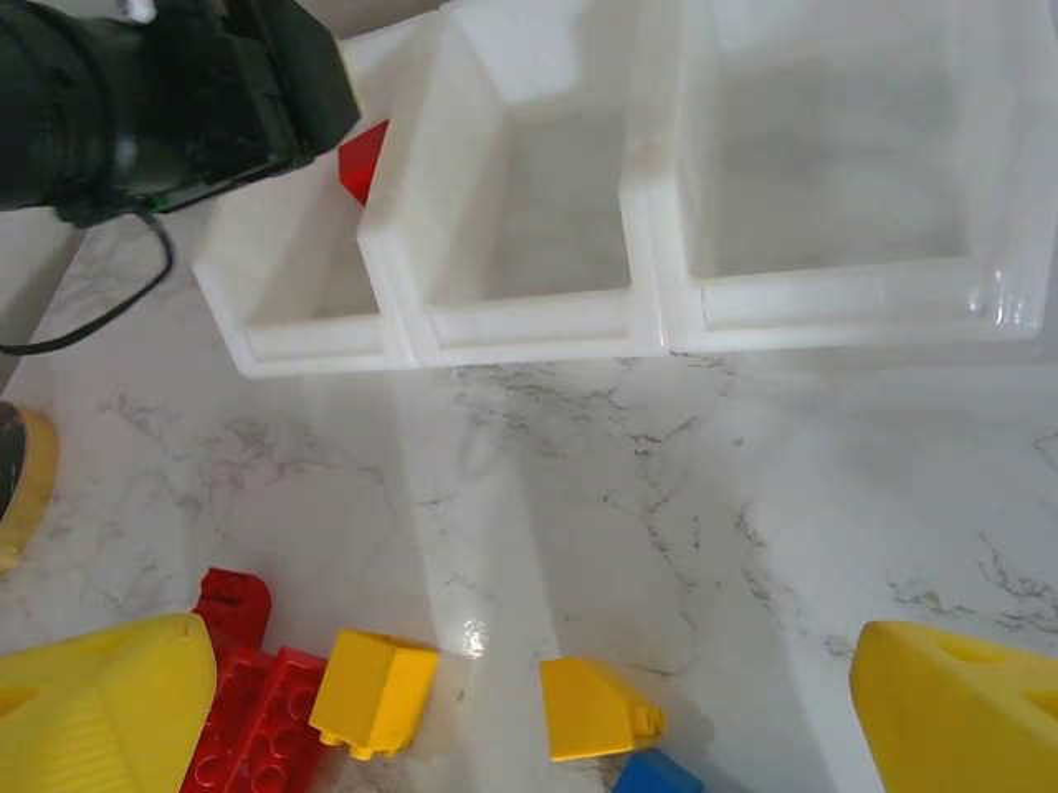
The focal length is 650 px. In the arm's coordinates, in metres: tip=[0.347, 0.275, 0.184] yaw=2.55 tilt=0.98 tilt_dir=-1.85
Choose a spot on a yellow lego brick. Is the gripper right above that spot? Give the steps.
Yellow lego brick: pixel (600, 717)
Where the gripper would land: (732, 705)
Gap right in the picture ~ -0.038 m
Gap up in the picture ~ -0.005 m
Picture right, in the arm's axes = (cos(yaw), sin(yaw)) = (cos(2.55), sin(2.55)) = (-0.830, 0.558)
Picture up, in the arm's axes = (-sin(yaw), cos(yaw)) = (-0.558, -0.830)
Move = gap right * picture right + gap up * picture up = -0.038 * (-0.830, 0.558) + (-0.005) * (-0.558, -0.830) = (0.034, -0.017) m
New position = tip + move = (0.347, 0.275) + (0.034, -0.017) = (0.381, 0.258) m
Length of the move = sqrt(0.034**2 + (-0.017)**2) = 0.038 m
Lined up (within 0.02 m)? 0.038 >= 0.02, so no
